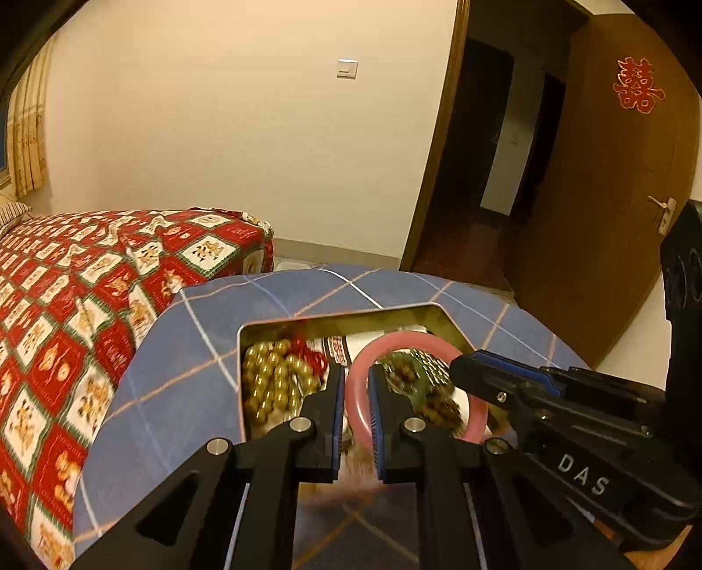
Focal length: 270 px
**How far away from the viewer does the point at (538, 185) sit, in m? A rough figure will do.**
Approx. 2.40 m.

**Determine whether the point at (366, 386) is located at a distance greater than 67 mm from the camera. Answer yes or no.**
Yes.

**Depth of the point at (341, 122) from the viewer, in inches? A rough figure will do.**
Approx. 41 in.

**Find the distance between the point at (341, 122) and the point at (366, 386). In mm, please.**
Approx. 1270 mm.

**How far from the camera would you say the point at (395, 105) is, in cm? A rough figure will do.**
Approx. 98 cm.

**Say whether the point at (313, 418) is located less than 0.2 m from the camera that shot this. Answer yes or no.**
Yes.

